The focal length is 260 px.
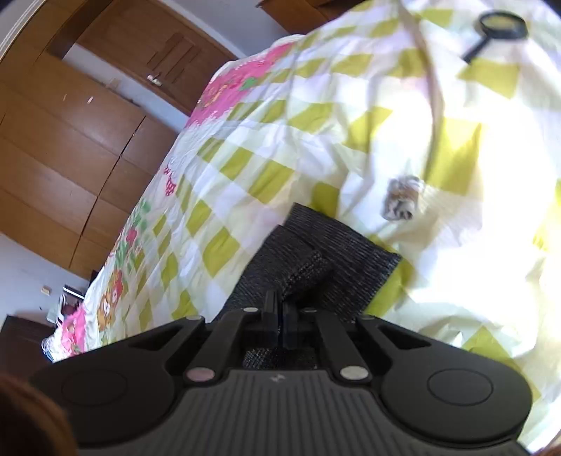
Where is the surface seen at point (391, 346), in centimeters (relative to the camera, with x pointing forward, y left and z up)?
(6.4, -3.2, -3.2)

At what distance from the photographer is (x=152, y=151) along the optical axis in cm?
207.3

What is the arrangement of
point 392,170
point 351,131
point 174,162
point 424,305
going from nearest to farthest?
point 424,305 < point 392,170 < point 351,131 < point 174,162

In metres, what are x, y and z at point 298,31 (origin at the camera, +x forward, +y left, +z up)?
(1.127, -0.122, 1.129)

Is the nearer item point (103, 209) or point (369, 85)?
point (369, 85)

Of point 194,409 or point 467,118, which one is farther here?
point 467,118

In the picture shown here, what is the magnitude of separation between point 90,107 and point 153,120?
2.046 ft

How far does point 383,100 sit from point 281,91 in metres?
0.261

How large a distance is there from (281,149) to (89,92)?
91.81 inches

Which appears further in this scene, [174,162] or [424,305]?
[174,162]

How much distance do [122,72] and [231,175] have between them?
2.796m

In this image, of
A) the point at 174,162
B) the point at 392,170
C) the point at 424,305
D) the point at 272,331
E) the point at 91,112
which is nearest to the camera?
the point at 272,331

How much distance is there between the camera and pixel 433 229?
144 mm

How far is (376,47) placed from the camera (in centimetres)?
28.2

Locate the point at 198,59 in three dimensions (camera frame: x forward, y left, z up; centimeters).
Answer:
(238.2, 89.0, 198.3)

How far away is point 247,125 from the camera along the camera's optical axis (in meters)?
0.451

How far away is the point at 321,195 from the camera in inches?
9.75

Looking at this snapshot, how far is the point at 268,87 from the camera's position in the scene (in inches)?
19.49

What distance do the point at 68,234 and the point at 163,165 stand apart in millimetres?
1785

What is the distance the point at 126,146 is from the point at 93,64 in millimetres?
1229

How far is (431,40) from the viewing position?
0.182 m

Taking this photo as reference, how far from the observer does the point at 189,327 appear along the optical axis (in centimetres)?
7.6

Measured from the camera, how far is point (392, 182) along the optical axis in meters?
0.189
